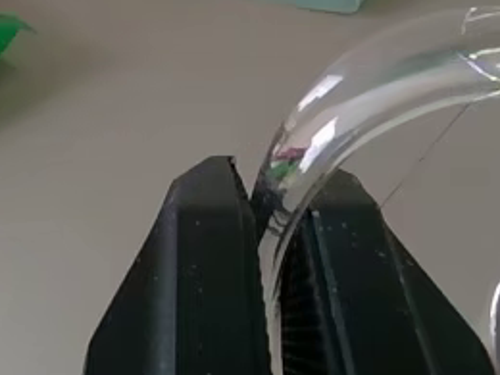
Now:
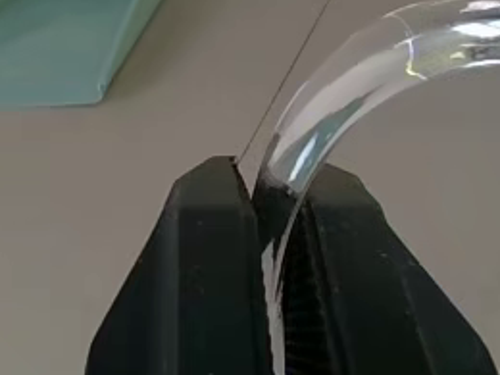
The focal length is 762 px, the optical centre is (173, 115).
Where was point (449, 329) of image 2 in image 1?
on the gripper
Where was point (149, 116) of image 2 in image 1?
[400, 33]
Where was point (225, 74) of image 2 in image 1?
[474, 15]
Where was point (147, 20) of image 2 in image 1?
out of view
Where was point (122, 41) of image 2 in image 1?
out of view
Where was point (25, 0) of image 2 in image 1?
out of view
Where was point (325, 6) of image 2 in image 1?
out of view
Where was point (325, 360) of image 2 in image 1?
on the gripper
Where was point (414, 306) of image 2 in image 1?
on the gripper
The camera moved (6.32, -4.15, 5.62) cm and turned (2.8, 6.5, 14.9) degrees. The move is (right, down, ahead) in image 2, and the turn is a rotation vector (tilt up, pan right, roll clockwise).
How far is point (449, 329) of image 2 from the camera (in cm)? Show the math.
Same point in image 1: it moves with the camera, so can't triangulate
Estimated depth ≈ 6.6 cm
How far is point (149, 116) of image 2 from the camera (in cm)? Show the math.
Same point in image 1: (400, 33)
Lens distortion: small
Corrected for the turn = (400, 33) rotated by (-2.8, -6.5, -14.9) degrees = (286, 29)
Shift in x = 286 − 149 = 137 px
Pixels from centre = 286 − 173 = 113 px
Depth = (focal length × move right − pixels from centre × move ahead) / shift = (762 × 6.32 − 113 × 5.62) / 137 = (4815.84 − 635.06) / 137 = 4180.78 / 137 = 30.5 cm
